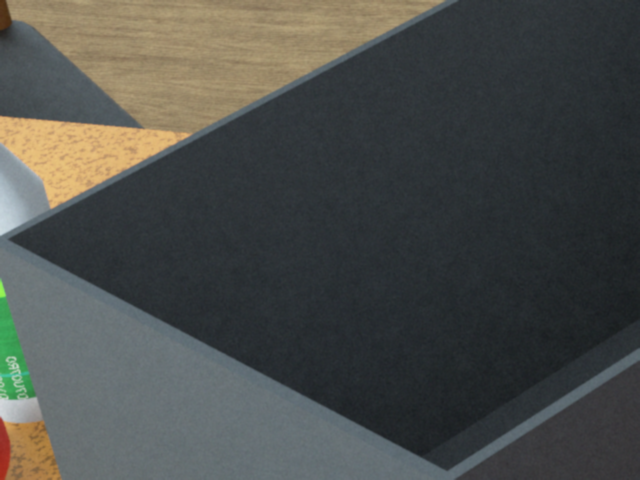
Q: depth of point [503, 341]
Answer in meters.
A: 1.29 metres
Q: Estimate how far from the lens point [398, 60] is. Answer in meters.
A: 1.19 metres
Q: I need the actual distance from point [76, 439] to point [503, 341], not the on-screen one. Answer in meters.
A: 0.27 metres
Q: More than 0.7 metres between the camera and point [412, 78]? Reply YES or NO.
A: YES
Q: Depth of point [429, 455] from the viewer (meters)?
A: 1.27 metres
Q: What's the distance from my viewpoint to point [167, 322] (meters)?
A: 1.15 metres
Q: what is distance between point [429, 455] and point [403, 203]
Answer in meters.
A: 0.14 metres
